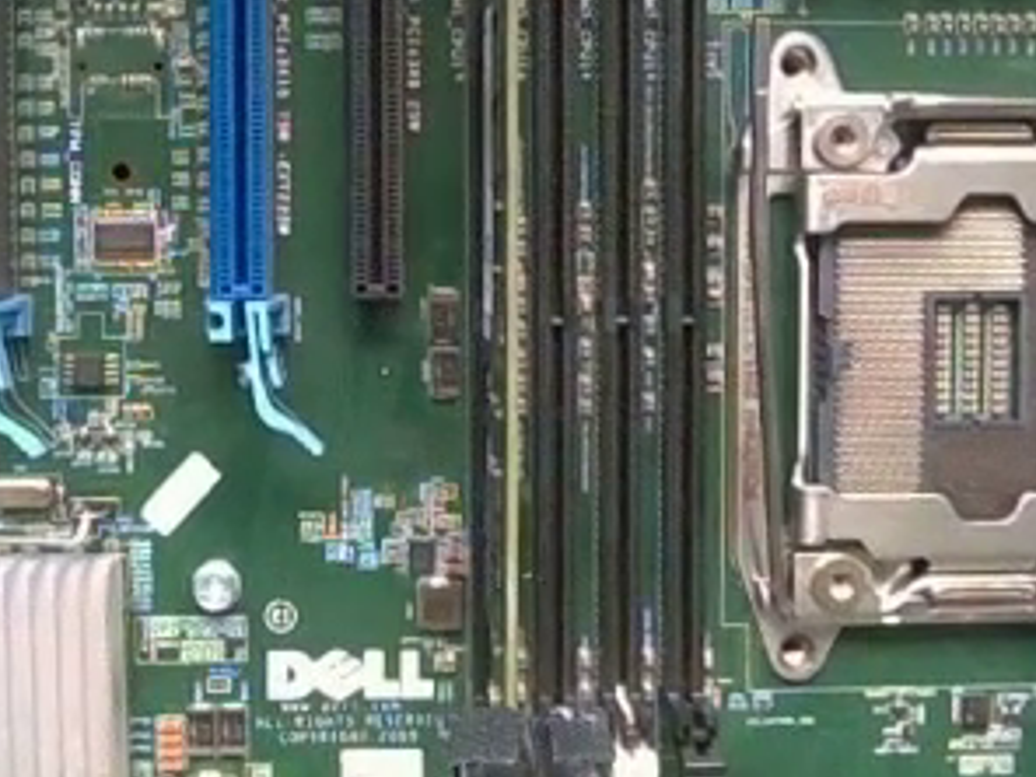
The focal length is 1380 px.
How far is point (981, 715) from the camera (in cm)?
22.4
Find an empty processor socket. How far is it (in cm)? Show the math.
Pixel: (988, 341)
Edges: (974, 96), (974, 624)
Apparent size = 624 - 96 = 528 px
Actual size ≈ 8.4 cm
Depth = focal length · actual size / apparent size = 1380 · 8.4 / 528 = 22.0 cm
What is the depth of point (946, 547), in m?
0.219
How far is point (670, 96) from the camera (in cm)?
21.8
